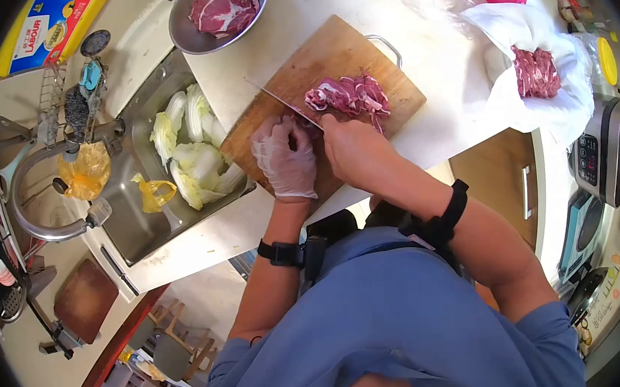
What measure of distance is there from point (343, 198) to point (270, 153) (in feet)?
0.53

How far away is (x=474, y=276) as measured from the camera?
22.0 centimetres

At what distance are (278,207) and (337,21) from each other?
0.33 meters

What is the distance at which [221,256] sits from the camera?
51.6 centimetres

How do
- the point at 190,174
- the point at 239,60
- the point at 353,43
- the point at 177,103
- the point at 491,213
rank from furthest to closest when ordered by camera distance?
the point at 190,174
the point at 177,103
the point at 239,60
the point at 353,43
the point at 491,213

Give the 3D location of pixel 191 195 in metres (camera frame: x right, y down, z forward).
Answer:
(-0.316, 0.005, 0.552)

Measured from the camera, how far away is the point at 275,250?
13.19 inches

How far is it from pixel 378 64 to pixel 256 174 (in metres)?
0.29

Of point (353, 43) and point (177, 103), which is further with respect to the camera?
point (177, 103)

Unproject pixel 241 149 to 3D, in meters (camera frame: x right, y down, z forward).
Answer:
(-0.121, -0.079, 0.390)

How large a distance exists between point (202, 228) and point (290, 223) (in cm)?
27.6

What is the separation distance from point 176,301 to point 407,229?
2389 millimetres

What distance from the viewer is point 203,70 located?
1.194ft

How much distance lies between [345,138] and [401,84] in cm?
16.8

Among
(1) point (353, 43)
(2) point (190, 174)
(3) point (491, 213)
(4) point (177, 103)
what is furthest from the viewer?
(2) point (190, 174)

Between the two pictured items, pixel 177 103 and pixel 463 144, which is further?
pixel 177 103

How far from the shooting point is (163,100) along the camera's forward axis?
46.8cm

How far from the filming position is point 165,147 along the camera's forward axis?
0.52 meters

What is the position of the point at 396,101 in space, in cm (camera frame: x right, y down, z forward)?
(14.2, -15.4, 33.8)

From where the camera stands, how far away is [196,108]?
1.532 feet

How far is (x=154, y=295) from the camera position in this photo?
0.69m

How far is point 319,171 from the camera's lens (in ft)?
1.29
